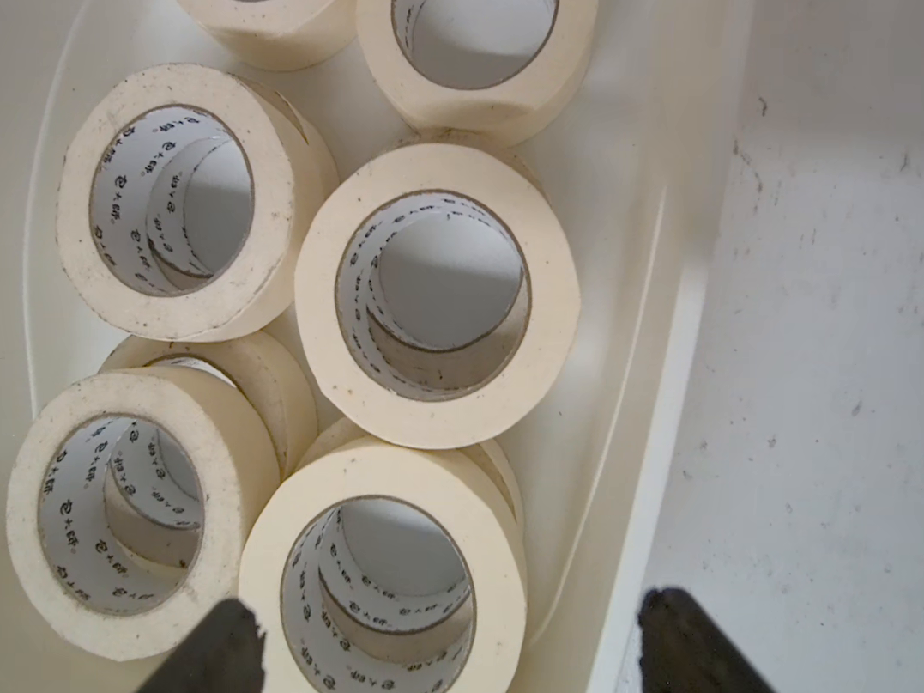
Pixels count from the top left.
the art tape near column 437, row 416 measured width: 116 mm
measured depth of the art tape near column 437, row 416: 231 mm
